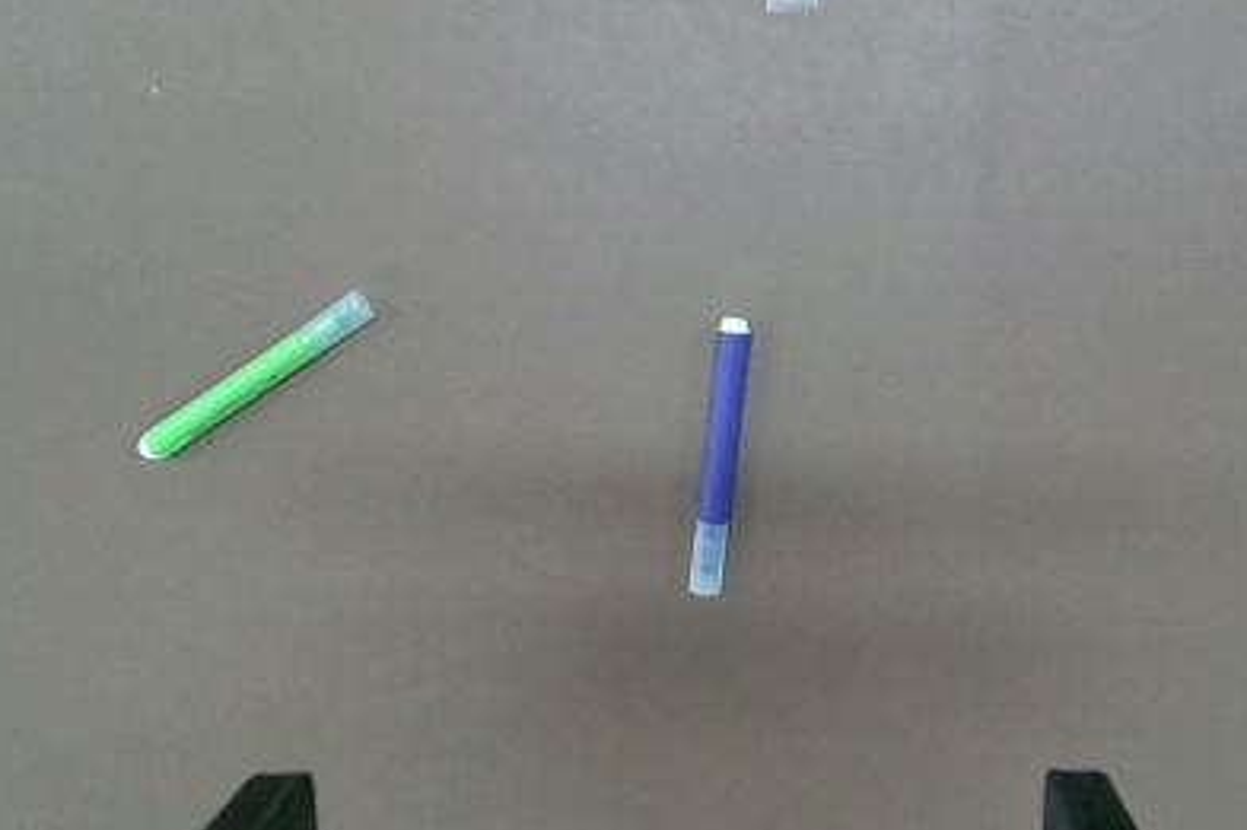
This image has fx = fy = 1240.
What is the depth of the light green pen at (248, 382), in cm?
60.9
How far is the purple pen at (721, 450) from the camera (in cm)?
59.3
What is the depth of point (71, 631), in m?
0.61
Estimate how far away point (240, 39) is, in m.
0.57
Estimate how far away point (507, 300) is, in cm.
58.2
